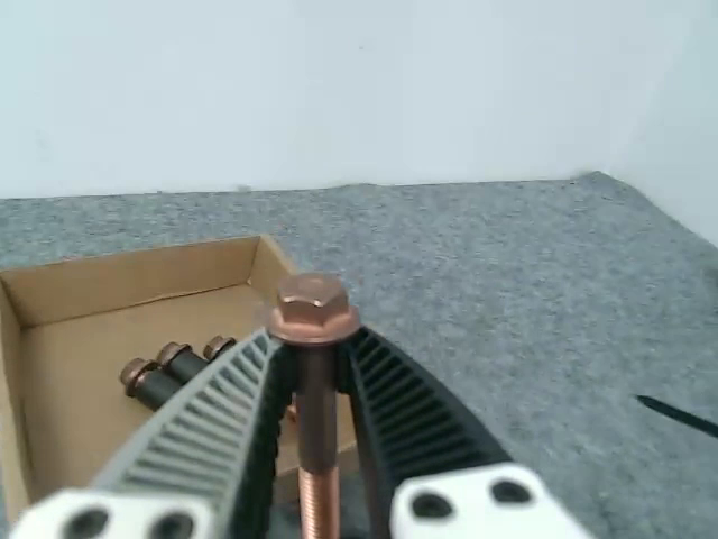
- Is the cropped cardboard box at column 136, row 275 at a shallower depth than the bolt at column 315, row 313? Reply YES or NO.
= NO
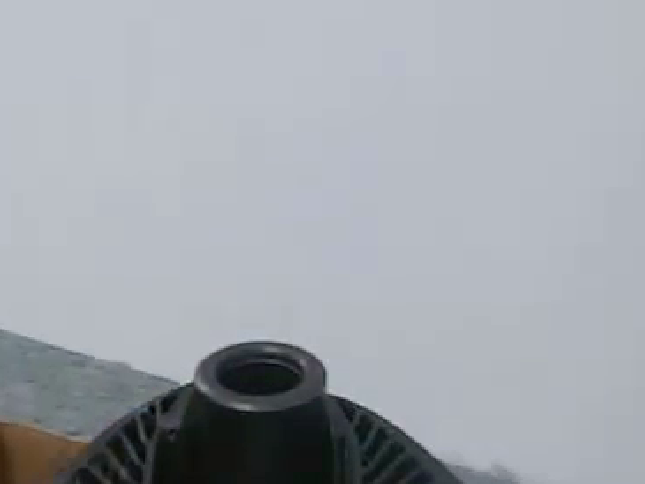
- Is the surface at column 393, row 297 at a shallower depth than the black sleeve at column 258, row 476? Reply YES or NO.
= NO
